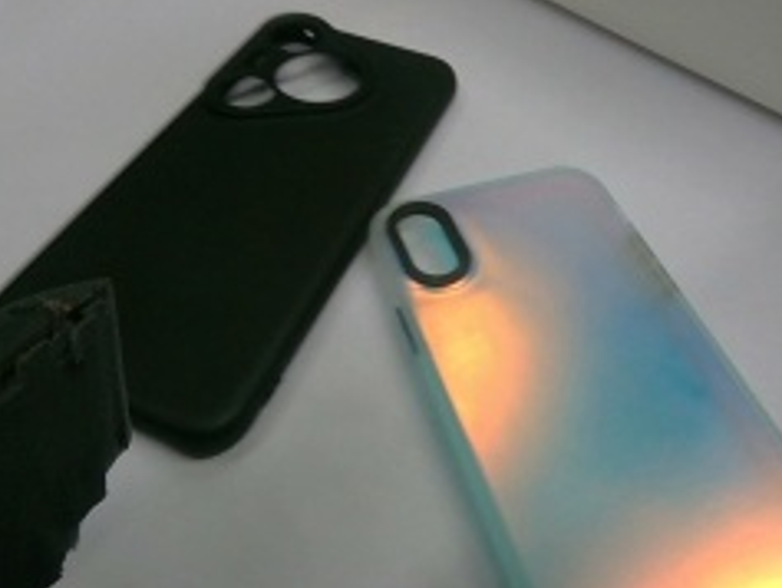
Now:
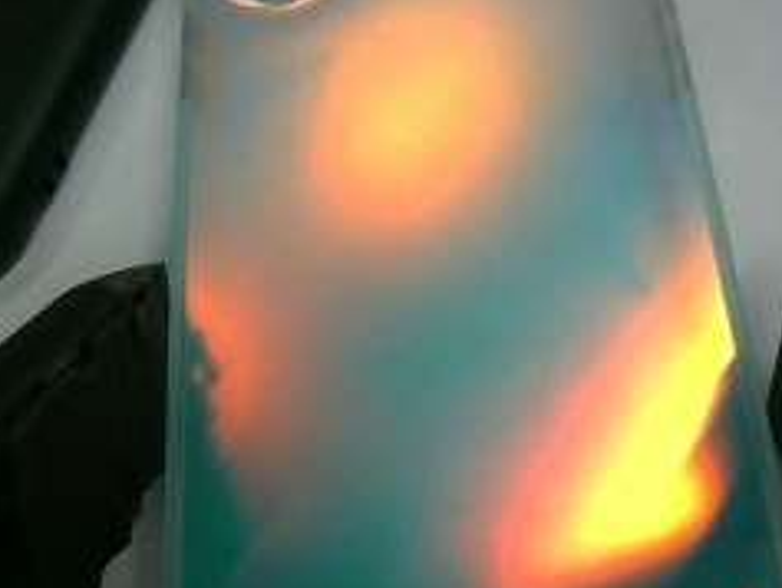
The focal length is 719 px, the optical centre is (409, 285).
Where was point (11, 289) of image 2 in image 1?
[241, 451]
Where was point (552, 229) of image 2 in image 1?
[576, 446]
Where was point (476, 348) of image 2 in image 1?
[528, 514]
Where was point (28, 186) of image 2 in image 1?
[264, 390]
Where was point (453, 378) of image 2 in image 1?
[514, 531]
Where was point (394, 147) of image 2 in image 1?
[480, 388]
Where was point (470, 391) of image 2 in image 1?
[524, 540]
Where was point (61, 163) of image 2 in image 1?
[279, 379]
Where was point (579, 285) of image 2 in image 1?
[592, 481]
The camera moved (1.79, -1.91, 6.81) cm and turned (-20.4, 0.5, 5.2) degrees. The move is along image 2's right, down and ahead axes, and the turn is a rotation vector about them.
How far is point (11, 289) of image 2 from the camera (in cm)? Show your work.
Match in image 1: (241, 451)
Lens distortion: small
Without the rotation = (241, 451) rotated by (20.4, -0.5, -5.2) degrees = (242, 207)
Disparity in x = 242 - 11 = 231 px
Pixels from centre = 242 - 409 = -167 px
Depth = (focal length * move right - pixels from centre * move ahead) / disparity = (719 * 1.79 - (-167) * 6.81) / 231 = (1287.01 - (-1137.27)) / 231 = 2424.28 / 231 = 10.5 cm
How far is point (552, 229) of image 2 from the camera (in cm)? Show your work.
Match in image 1: (576, 446)
Lens distortion: small
Without the rotation = (576, 446) rotated by (20.4, -0.5, -5.2) degrees = (570, 172)
Disparity in y = 172 - 229 = -57 px
Pixels from centre = 172 - 285 = -113 px
Depth = (focal length * move down - pixels from centre * move ahead) / disparity = (719 * (-1.91) - (-113) * 6.81) / (-57) = (-1373.29 - (-769.53)) / (-57) = -603.76 / (-57) = 10.6 cm
